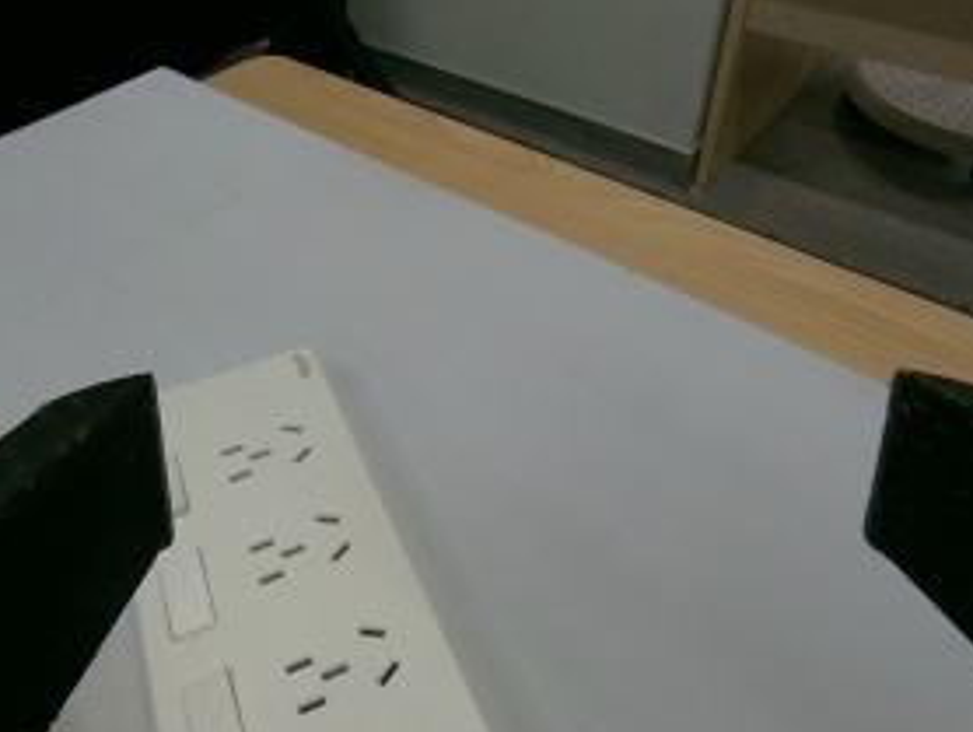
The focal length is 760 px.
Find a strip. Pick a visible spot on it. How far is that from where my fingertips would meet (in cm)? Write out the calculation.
Where the fingertips would meet: at (510, 394), depth ≈ 11.2 cm
Strip: at (271, 593), depth ≈ 24.0 cm
Ahead = object depth - fingertip depth = 24.0 - 11.2 = 12.8 cm
Right of the fingertips ≈ -6.5 cm
Down from the fingertips ≈ 7.1 cm
Distance = sqrt(ahead^2 + right^2 + down^2) = sqrt(12.8^2 + (-6.5)^2 + 7.1^2) = 16.0 cm
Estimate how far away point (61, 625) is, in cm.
7.1
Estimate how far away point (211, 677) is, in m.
0.221
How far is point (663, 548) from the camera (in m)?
0.275
